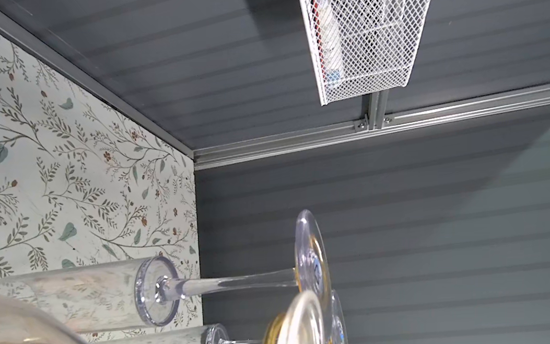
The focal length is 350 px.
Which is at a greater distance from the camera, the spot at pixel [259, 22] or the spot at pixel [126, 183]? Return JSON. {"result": "spot at pixel [126, 183]"}
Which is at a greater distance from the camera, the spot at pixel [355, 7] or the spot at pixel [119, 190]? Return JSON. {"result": "spot at pixel [119, 190]"}
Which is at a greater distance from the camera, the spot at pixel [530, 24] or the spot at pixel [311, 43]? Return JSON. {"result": "spot at pixel [530, 24]"}
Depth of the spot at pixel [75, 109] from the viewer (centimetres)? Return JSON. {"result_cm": 51.5}
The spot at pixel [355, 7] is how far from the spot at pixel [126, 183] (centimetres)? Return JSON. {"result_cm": 43.9}
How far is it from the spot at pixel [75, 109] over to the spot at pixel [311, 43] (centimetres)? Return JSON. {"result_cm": 36.4}
